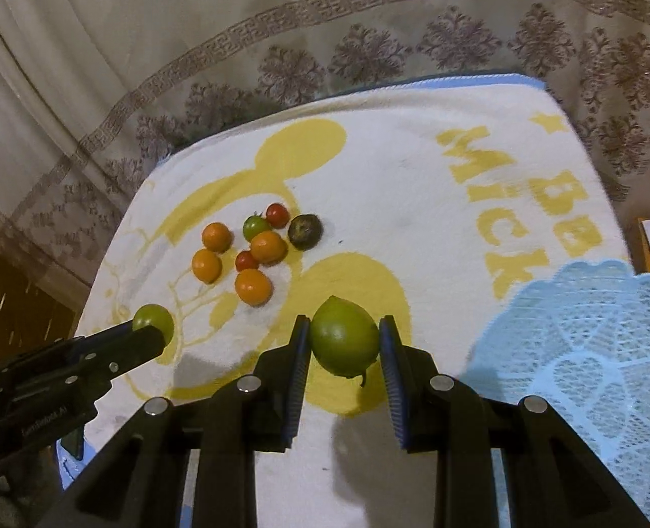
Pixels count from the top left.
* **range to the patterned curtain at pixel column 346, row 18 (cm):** 37.0
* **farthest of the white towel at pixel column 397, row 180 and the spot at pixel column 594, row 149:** spot at pixel column 594, row 149
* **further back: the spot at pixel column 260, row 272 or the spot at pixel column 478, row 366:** spot at pixel column 260, row 272
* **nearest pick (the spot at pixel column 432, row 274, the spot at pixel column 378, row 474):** spot at pixel column 378, row 474
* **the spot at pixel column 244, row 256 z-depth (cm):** 34.5
